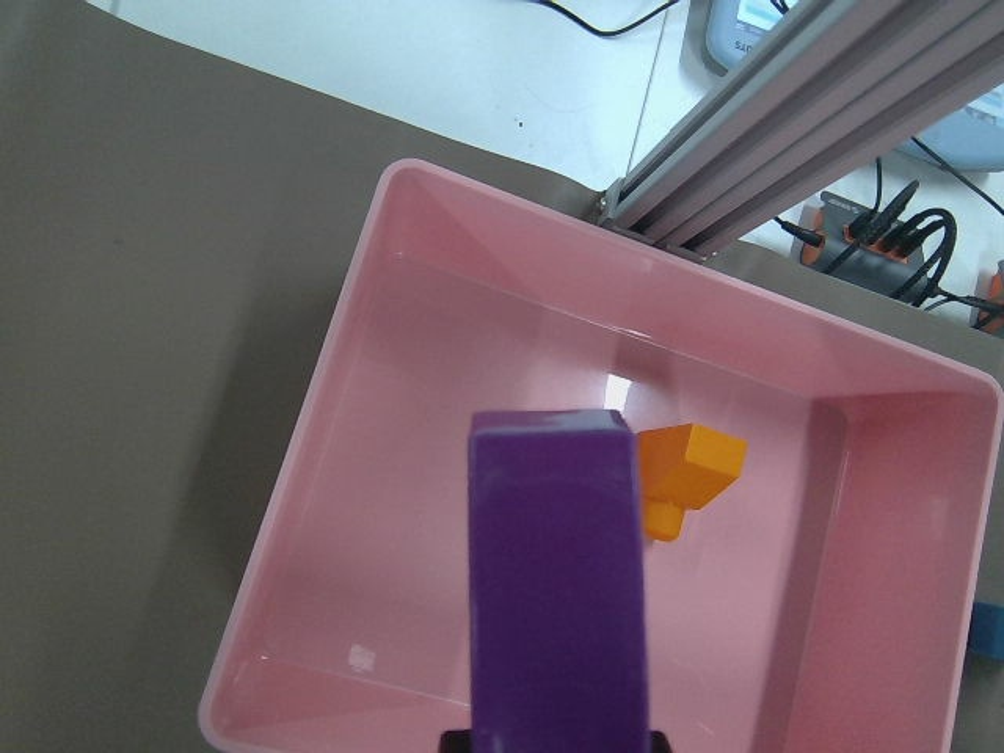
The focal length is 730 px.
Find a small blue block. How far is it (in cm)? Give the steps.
Pixel: (989, 615)
Opposite edges: (985, 603), (985, 654)
Apparent span = 654 - 603 = 51 px
Real span ≈ 3.1 cm
Distance = focal length · real span / apparent span = 730 · 3.1 / 51 = 44.4 cm
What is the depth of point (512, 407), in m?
0.41
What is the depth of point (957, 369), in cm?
35.8
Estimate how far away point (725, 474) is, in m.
0.36
